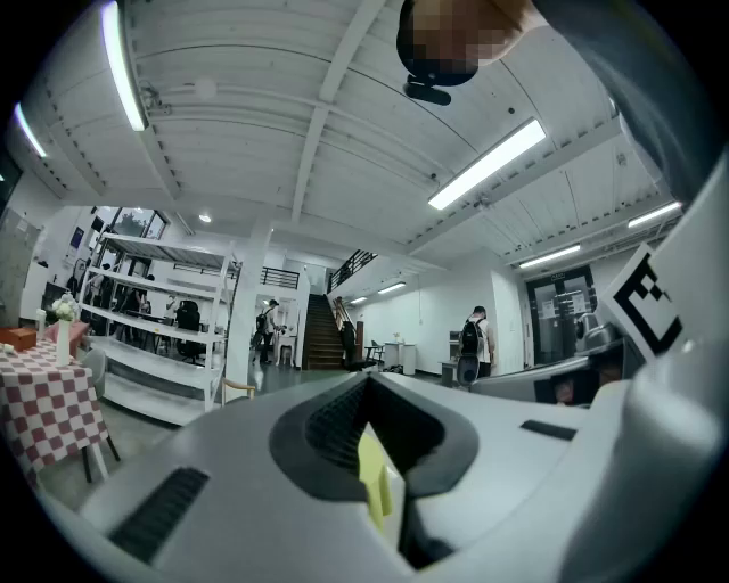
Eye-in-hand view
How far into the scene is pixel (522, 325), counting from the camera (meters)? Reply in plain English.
In this image, the depth of pixel (522, 325) is roughly 3.002 meters.
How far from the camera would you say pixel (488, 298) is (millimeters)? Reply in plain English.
The camera sees pixel (488, 298) at a depth of 2574 millimeters.
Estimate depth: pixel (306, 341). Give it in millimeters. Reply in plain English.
Measured from the camera, pixel (306, 341) is 3675 millimeters away.
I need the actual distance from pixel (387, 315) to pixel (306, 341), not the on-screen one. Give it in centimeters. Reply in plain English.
Measured point to point, pixel (387, 315) and pixel (306, 341) are 237.8 centimeters apart.
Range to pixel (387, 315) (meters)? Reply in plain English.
Looking through the camera, pixel (387, 315) is about 4.932 meters away.
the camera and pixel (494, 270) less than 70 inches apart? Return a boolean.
False
